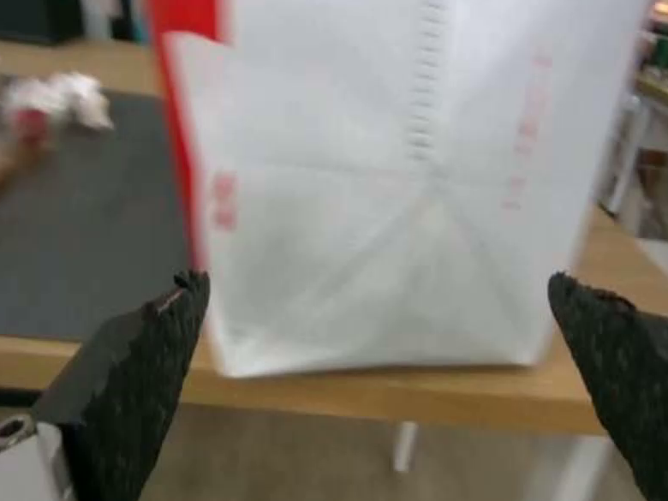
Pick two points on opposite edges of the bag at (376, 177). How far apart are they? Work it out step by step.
True size ≈ 21.5 cm
Edge pixels: (193, 177), (597, 177)
Size in pixels = 597 - 193 = 404 px
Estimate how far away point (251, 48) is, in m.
0.18
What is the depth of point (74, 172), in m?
0.39
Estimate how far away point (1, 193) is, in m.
0.34
